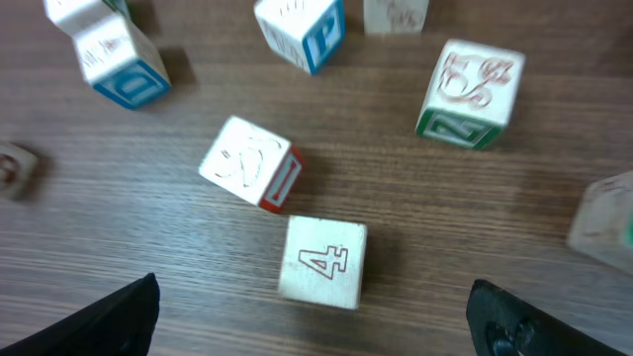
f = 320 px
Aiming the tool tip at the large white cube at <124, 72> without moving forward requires 96mm left and 53mm up.
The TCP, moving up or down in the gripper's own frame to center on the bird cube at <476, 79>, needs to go 54mm up.
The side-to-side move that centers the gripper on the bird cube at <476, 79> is 63mm right.
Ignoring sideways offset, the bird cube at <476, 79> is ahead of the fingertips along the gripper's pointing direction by 56mm.
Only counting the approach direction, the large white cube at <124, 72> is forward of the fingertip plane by 95mm.
